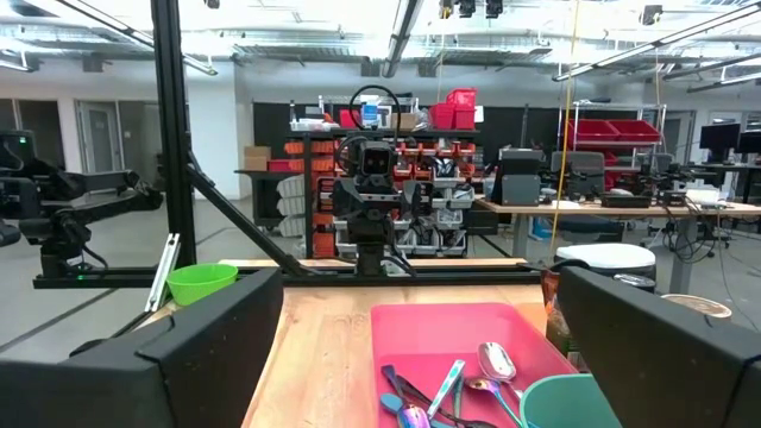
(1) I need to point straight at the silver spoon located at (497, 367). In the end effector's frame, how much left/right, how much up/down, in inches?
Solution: right 4.9 in; down 10.5 in
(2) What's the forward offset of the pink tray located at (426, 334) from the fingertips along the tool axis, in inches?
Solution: 12.8 in
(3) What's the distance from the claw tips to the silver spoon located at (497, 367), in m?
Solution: 0.396 m
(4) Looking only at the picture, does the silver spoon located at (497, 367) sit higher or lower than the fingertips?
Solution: lower
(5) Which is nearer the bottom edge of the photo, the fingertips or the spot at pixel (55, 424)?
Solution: the spot at pixel (55, 424)
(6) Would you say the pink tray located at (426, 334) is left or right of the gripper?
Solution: right
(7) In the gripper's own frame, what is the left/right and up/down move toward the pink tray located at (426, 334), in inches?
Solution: right 1.8 in; down 10.6 in
